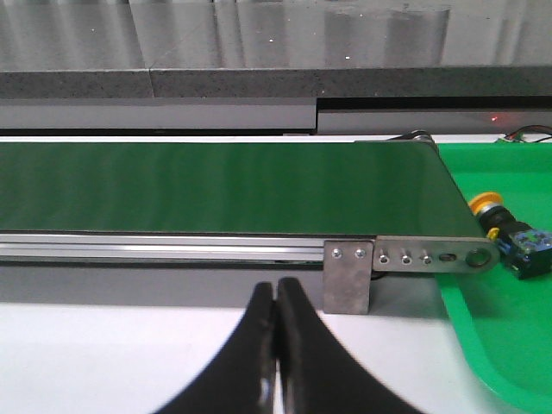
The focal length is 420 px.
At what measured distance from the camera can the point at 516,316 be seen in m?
0.312

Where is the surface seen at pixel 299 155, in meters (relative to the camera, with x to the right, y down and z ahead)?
(0.025, -0.038, 0.394)

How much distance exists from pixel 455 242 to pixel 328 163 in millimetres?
136

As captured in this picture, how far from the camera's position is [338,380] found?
0.068 meters

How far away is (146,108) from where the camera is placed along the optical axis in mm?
598

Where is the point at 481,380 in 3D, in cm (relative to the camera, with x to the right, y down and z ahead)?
(11.6, 10.3, 23.9)

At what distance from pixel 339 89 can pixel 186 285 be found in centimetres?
33.2

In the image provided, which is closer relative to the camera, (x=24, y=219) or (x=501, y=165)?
(x=24, y=219)

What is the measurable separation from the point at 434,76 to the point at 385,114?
7.9cm

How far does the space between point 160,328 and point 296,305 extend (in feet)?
0.818

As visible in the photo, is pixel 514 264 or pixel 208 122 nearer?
pixel 514 264

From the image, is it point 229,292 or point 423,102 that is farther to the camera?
point 423,102

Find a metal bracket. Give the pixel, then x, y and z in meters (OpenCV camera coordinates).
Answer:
(349, 276), at (0.055, 0.057, 0.303)

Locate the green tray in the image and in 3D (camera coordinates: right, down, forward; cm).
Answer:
[504, 346], at (15.7, 10.1, 29.1)

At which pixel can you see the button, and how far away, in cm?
[509, 234], 34.7 cm

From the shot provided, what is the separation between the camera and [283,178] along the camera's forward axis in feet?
1.176

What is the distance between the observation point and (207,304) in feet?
1.101

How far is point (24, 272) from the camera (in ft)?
1.227

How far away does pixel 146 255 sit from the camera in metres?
0.307

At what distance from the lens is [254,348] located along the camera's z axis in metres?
0.079
